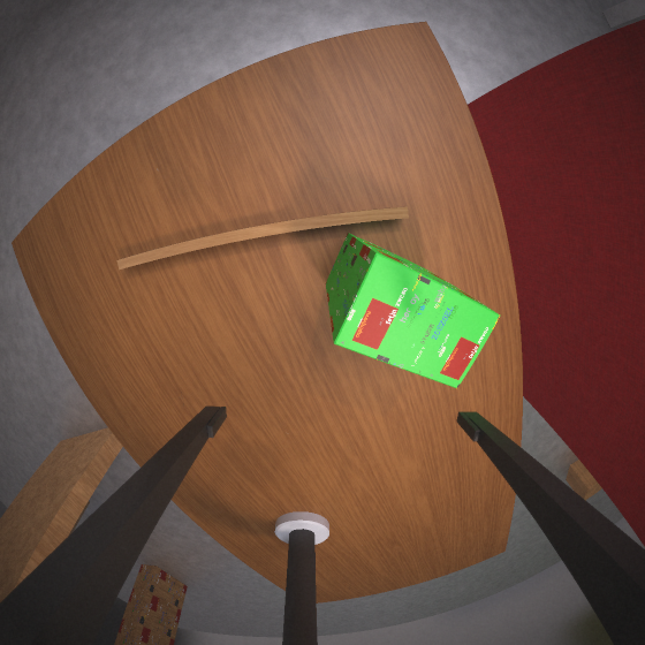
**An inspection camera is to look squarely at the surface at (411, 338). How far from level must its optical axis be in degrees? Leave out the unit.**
90

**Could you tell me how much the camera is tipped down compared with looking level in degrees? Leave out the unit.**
69

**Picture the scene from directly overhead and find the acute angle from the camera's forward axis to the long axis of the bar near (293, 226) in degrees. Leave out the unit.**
86

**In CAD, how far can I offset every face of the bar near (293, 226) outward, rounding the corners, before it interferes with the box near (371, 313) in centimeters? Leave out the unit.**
0.9

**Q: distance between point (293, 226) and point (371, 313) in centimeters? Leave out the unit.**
13.1

